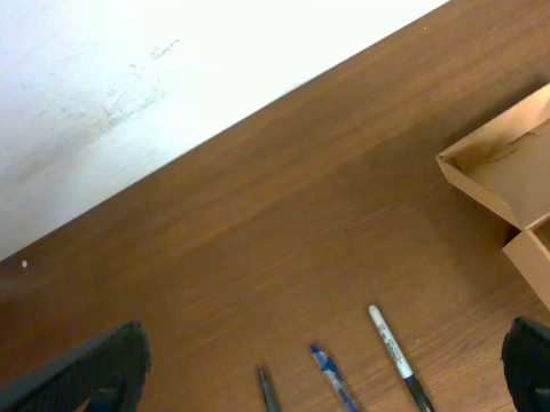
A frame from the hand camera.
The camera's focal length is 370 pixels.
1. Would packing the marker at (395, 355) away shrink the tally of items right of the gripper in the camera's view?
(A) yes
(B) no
(A)
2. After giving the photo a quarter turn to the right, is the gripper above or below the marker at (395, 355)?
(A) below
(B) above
(B)
